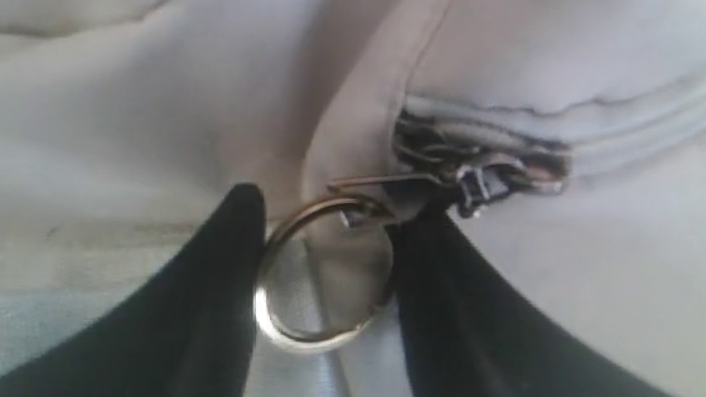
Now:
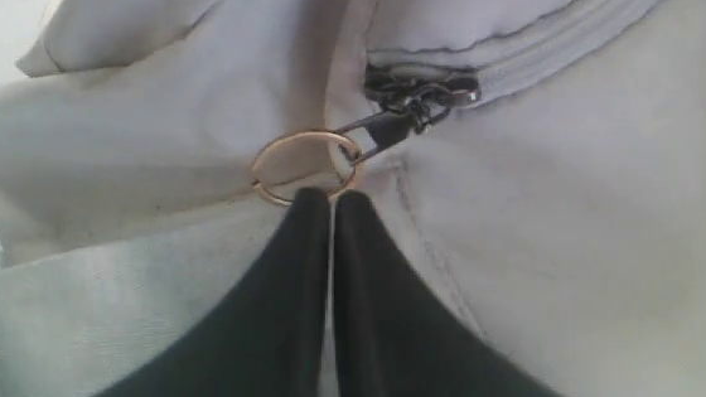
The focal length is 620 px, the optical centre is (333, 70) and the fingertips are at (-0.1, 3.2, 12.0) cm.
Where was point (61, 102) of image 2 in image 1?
out of view
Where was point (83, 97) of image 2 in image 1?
out of view
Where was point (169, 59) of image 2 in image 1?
[108, 46]
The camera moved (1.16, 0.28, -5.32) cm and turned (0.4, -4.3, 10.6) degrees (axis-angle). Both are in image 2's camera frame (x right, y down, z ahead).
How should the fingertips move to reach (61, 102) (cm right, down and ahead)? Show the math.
Match in image 1: out of view, so can't triangulate
Depth by eye ≈ 16.5 cm
Right of the camera = (x - centre x) * depth / focal length = (61 - 333) * 16.5 / 620 = -7.2 cm
Down from the camera = (y - centre y) * depth / focal length = (102 - 70) * 16.5 / 620 = 0.9 cm
Offset = (right, down, depth) - fingertips = (-7.2, 0.9, 16.5) - (-0.1, 3.2, 12.0) = (-7.1, -2.3, 4.5) cm
Between the fingers? no
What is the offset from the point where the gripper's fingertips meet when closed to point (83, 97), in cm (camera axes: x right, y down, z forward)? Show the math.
Match in image 1: out of view, so can't triangulate
Depth by eye ≈ 16.4 cm
Right of the camera = (x - centre x) * depth / focal length = (83 - 333) * 16.4 / 620 = -6.6 cm
Down from the camera = (y - centre y) * depth / focal length = (97 - 70) * 16.4 / 620 = 0.7 cm
Offset = (right, down, depth) - fingertips = (-6.6, 0.7, 16.4) - (-0.1, 3.2, 12.0) = (-6.5, -2.5, 4.4) cm
Between the fingers? no
